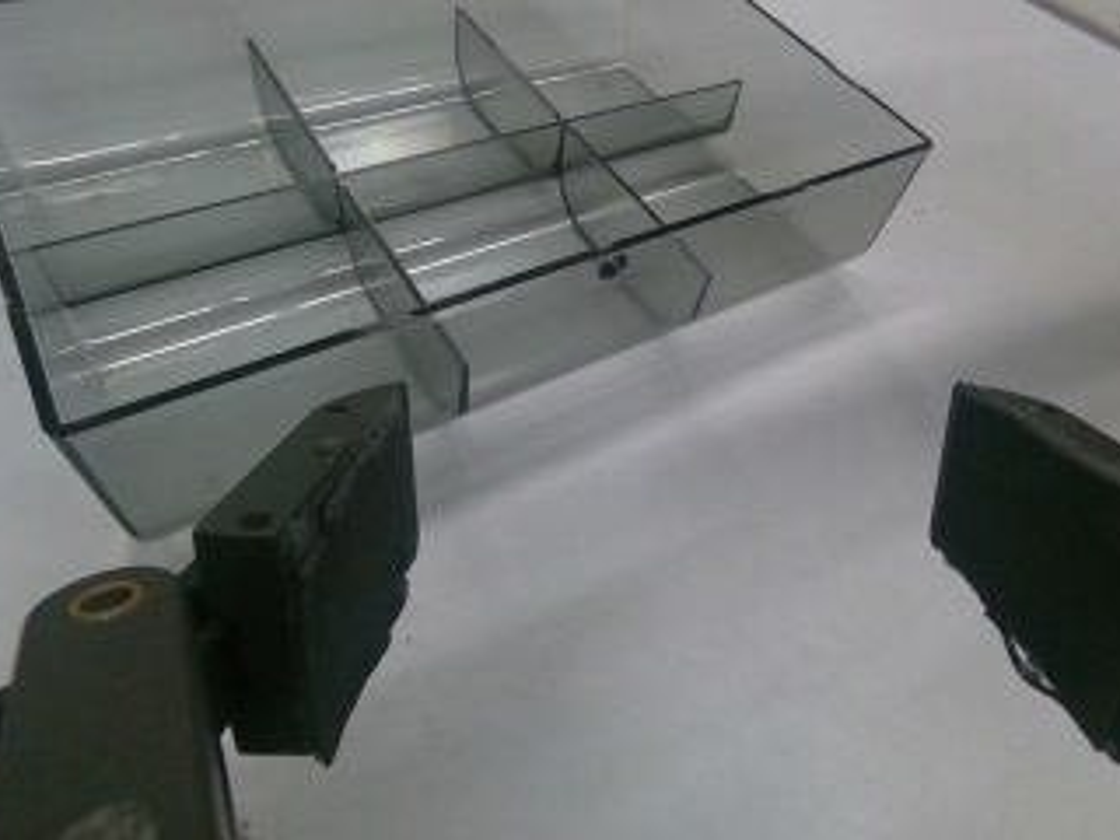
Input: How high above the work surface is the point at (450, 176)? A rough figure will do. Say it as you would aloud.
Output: seventeen millimetres
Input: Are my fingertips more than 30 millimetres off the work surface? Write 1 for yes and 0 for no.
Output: 1
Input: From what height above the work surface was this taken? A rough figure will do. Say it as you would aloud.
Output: one hundred thirty-seven millimetres
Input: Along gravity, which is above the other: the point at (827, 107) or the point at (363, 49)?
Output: the point at (827, 107)
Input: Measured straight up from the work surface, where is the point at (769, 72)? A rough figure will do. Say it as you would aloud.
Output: thirty-four millimetres
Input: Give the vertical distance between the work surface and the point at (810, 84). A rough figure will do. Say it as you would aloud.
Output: thirty-nine millimetres
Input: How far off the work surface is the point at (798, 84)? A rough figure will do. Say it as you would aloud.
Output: thirty-seven millimetres
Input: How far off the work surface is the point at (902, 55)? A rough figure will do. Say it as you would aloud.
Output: zero millimetres
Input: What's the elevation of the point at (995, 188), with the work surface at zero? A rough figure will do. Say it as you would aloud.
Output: zero millimetres
